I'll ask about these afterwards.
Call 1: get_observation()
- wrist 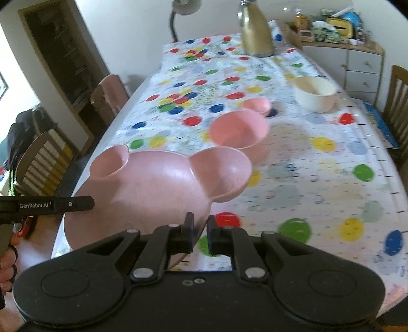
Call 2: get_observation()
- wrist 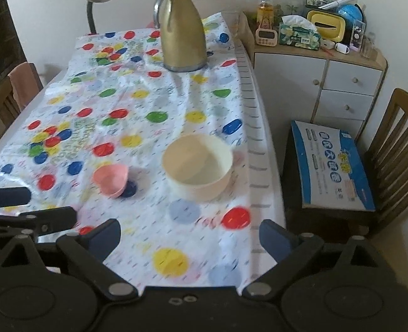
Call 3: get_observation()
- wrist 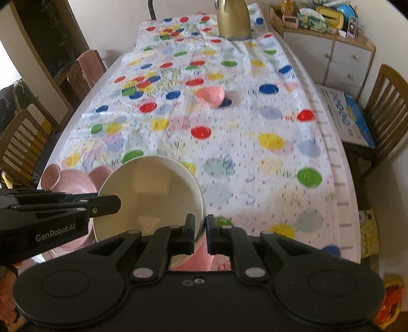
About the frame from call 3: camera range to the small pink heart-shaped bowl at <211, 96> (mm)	448
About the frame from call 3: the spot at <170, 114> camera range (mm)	436
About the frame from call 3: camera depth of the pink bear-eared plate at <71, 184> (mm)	336
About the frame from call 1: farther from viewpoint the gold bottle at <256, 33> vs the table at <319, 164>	gold bottle
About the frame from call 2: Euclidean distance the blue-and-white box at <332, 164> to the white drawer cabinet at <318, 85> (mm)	316
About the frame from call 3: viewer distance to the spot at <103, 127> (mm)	469
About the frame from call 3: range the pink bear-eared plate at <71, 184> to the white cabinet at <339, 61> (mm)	1268
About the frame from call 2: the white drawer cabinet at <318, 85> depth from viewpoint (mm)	822
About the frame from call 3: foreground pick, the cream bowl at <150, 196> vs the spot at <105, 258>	spot at <105, 258>
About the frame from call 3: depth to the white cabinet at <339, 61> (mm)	692
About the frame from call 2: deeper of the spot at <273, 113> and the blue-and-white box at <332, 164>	spot at <273, 113>
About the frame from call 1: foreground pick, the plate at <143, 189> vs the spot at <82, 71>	plate at <143, 189>
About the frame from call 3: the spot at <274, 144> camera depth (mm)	347
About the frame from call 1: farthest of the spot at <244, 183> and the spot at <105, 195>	spot at <105, 195>
